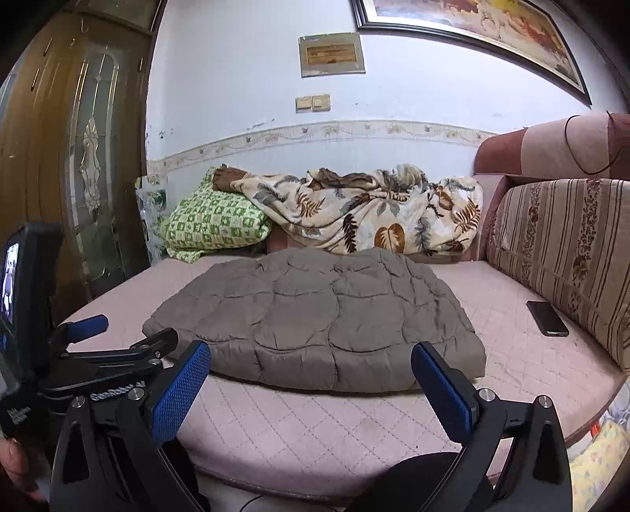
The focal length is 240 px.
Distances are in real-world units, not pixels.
The point at (x=256, y=376) and the point at (x=382, y=127): distance?
Answer:
114.2 cm
How far are the pink mattress at pixel (x=315, y=425) and the point at (x=385, y=71) from each other?
Answer:
138.6 cm
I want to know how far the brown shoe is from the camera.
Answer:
not in view
From this vantage point, how far off is the grey quilted jacket at pixel (x=315, y=319)?
Answer:
31.1 cm
Is a leaf-print blanket in the frame?
Answer:
yep
